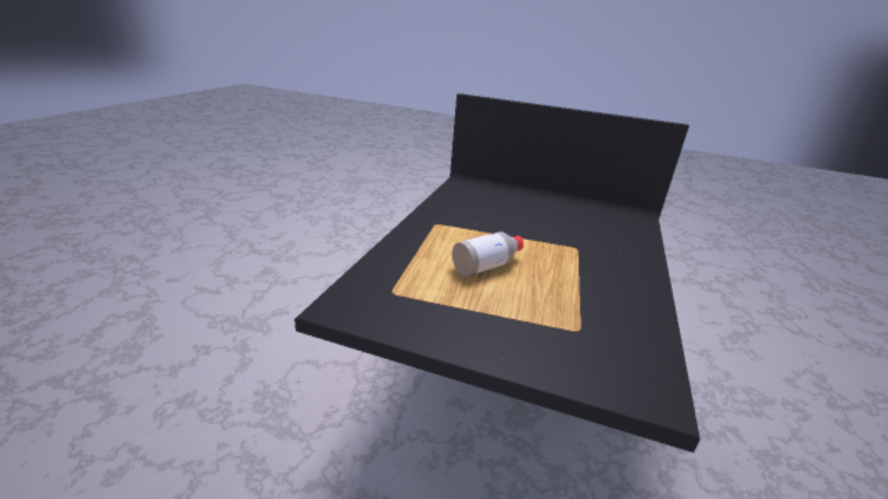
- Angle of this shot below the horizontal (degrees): 28 degrees
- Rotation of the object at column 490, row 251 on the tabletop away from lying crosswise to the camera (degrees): 35 degrees
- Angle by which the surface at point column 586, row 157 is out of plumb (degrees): 0 degrees
